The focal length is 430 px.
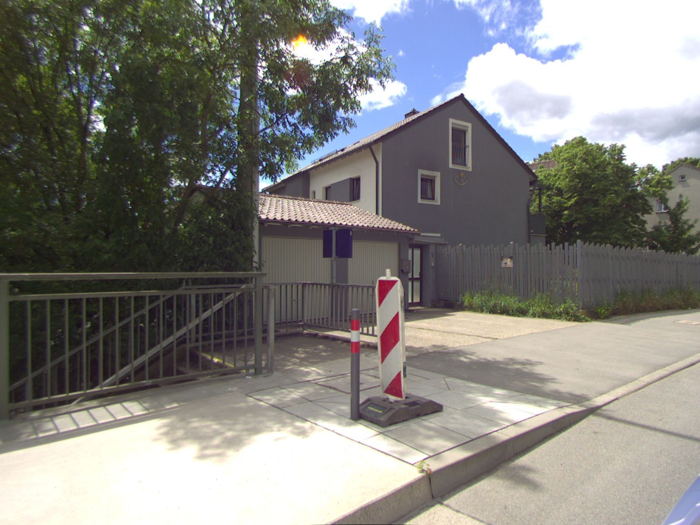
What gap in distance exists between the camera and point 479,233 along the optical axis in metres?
19.9

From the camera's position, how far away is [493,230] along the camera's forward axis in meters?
20.3

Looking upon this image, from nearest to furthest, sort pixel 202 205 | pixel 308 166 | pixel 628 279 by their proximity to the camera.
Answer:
pixel 202 205 < pixel 628 279 < pixel 308 166

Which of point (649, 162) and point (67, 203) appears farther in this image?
point (649, 162)

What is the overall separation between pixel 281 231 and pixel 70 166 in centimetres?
452

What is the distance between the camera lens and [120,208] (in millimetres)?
6790

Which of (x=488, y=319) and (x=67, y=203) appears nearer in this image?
(x=67, y=203)

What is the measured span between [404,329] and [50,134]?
7.94 m

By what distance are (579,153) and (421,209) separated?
29.8 meters

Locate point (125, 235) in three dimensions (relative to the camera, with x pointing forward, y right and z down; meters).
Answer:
(6.72, -3.40, -0.40)

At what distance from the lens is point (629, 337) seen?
8452 millimetres

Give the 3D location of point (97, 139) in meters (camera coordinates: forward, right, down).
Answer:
(6.01, -3.41, -1.61)

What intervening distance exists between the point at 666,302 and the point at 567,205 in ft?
98.1

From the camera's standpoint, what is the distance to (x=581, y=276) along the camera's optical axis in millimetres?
12141

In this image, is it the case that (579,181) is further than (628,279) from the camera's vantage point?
Yes

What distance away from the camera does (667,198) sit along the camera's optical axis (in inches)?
1443

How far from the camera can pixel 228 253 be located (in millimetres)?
7882

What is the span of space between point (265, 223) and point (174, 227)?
3059mm

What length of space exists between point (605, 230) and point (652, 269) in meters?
26.3

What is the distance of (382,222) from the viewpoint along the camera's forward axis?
1312 centimetres

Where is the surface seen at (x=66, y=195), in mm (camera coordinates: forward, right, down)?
(8091, -5155, -1180)

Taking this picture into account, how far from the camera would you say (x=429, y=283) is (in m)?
14.9

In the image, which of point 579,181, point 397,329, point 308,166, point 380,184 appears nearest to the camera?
point 397,329
